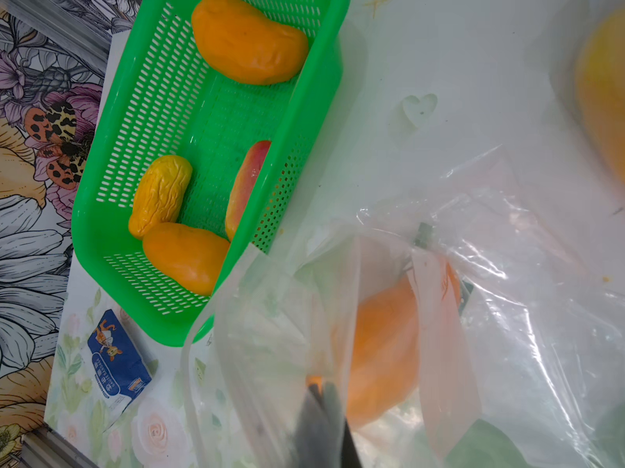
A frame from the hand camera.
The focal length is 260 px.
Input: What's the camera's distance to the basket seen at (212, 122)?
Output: 37.8 centimetres.
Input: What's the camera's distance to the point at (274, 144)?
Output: 22.1 centimetres.
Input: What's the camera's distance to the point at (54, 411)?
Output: 46.6 centimetres.
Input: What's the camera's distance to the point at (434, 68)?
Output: 26.8 centimetres.
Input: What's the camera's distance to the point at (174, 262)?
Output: 28.6 centimetres.
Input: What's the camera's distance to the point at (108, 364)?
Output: 36.9 centimetres.
